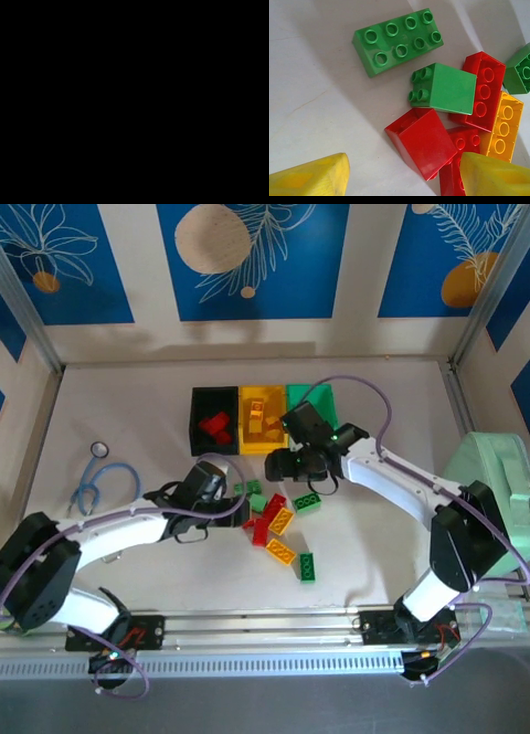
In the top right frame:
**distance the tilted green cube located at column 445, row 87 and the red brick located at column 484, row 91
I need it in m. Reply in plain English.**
The actual distance between the tilted green cube located at column 445, row 87 and the red brick located at column 484, row 91 is close to 0.051 meters.

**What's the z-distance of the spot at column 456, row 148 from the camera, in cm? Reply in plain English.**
Seen from the camera, the spot at column 456, row 148 lies at a depth of 13.3 centimeters.

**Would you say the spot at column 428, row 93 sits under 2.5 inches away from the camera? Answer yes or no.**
No.

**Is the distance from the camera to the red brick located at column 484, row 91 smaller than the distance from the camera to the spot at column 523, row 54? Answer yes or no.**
Yes.

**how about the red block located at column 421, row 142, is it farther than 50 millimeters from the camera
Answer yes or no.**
Yes.

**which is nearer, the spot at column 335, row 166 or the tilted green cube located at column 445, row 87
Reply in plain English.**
The nearer to the camera, of the spot at column 335, row 166 and the tilted green cube located at column 445, row 87, is the spot at column 335, row 166.

